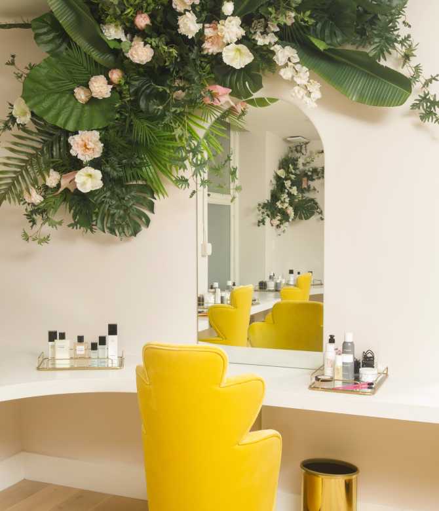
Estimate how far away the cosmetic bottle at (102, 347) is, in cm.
305.7
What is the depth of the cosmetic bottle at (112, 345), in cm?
304.3
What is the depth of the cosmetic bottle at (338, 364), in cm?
260.0
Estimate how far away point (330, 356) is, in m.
2.688
